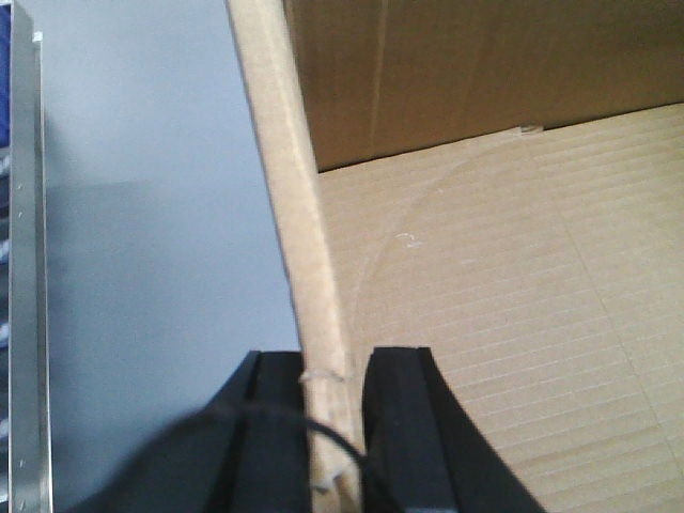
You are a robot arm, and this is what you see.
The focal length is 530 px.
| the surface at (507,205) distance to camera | 32 centimeters |
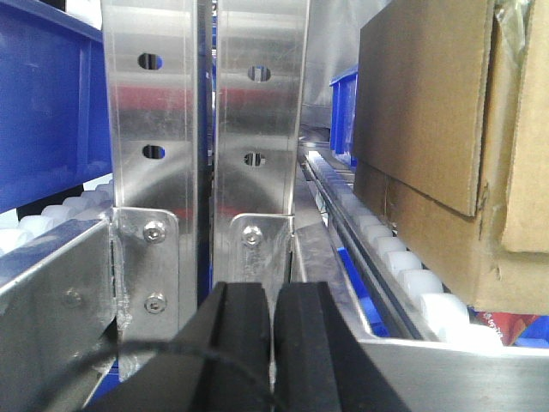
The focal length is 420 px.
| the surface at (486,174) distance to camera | 22 centimeters |
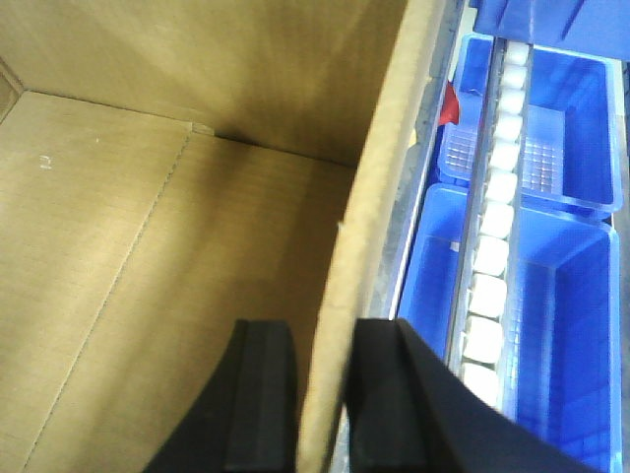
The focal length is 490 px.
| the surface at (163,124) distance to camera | 34 centimeters |
